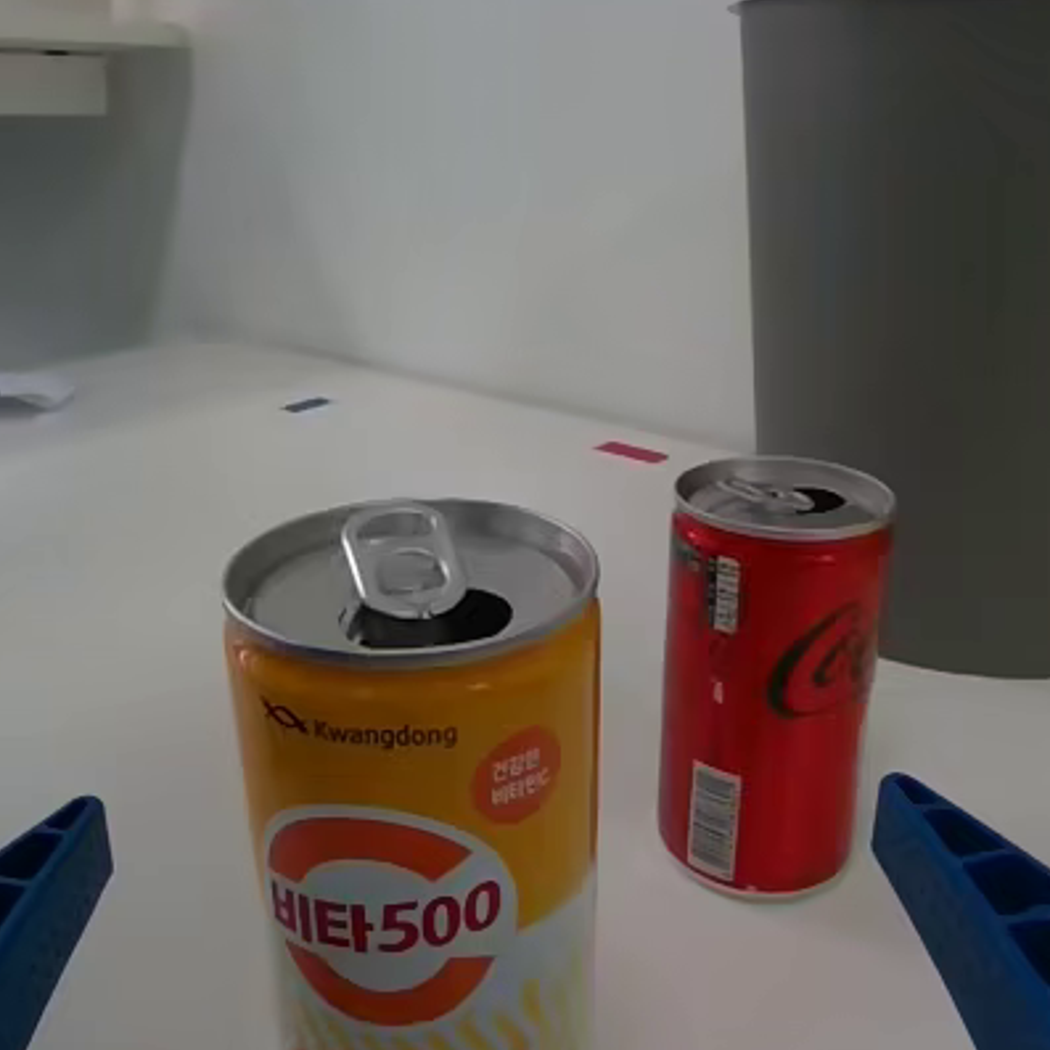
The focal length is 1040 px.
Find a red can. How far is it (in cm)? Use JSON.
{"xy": [773, 678], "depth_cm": 24.1}
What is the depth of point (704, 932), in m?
0.260
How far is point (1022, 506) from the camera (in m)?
0.346
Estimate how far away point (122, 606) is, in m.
0.441
